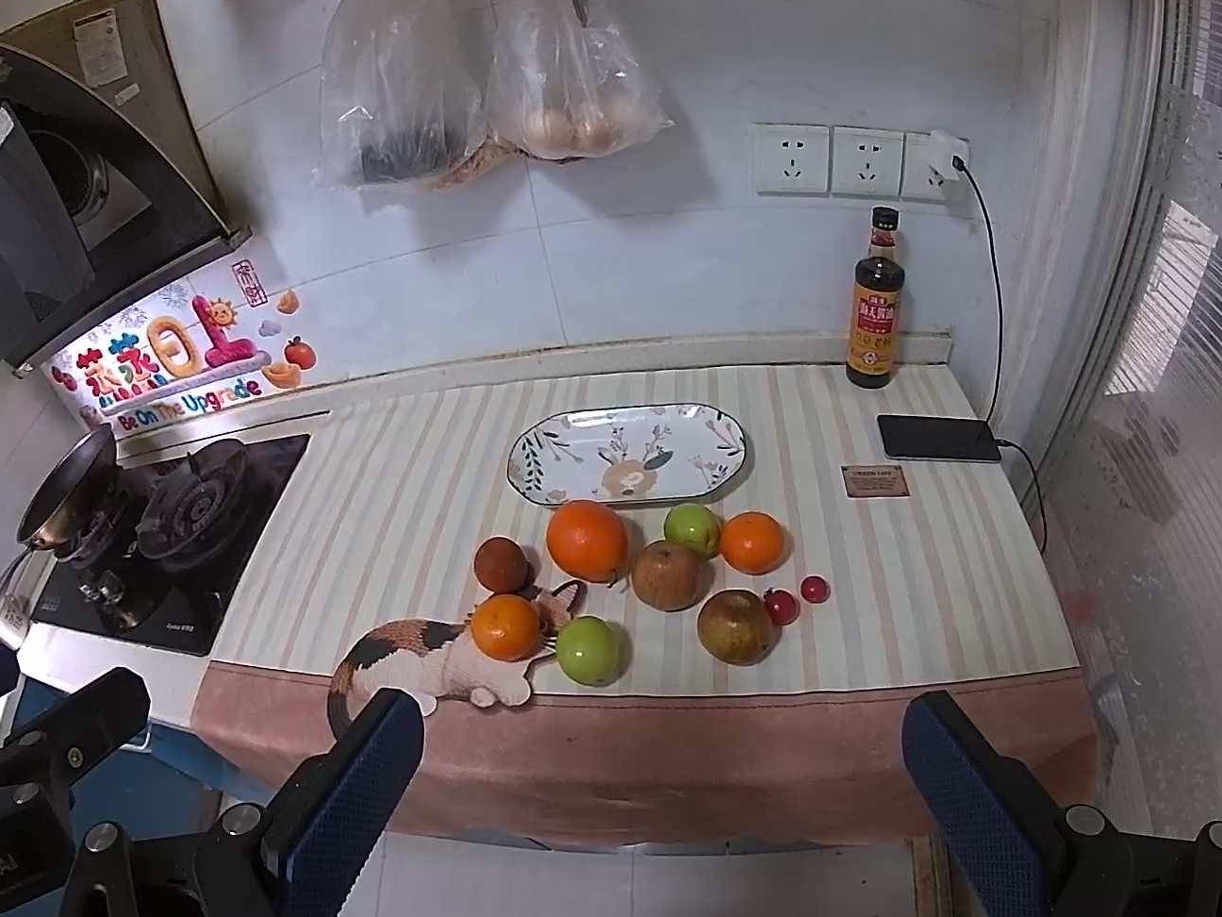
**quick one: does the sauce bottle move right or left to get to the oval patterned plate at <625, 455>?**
Left

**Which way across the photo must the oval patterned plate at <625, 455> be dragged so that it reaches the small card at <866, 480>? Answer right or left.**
Right

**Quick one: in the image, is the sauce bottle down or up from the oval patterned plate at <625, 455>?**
Up

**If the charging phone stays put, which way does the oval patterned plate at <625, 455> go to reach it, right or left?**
Right

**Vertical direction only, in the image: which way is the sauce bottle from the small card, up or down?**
Up

